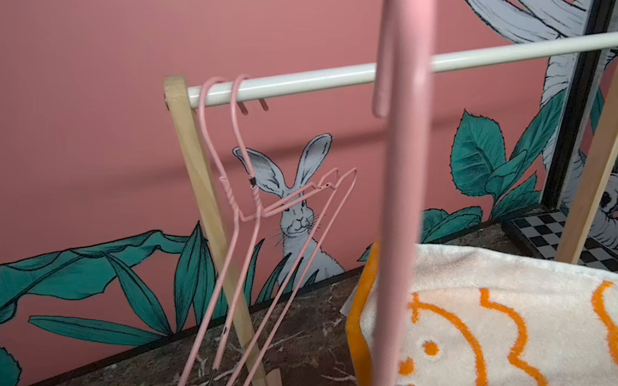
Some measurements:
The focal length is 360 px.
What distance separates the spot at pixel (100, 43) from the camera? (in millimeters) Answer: 488 millimeters
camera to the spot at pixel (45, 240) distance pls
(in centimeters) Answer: 56.9 centimeters
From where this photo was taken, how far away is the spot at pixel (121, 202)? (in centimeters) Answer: 57.8 centimeters
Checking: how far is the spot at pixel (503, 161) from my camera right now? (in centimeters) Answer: 78.6 centimeters
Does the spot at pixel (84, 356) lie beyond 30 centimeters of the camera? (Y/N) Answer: Y
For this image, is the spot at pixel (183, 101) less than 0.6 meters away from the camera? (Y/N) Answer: Y
